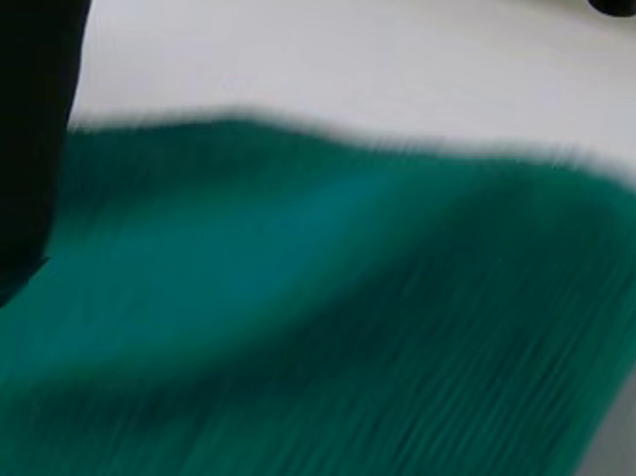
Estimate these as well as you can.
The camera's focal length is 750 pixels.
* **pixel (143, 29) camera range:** 49.6 cm.
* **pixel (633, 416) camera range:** 20.6 cm.
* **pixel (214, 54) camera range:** 46.3 cm.
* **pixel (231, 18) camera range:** 54.3 cm.
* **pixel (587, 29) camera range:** 64.8 cm.
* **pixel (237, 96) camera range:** 40.6 cm.
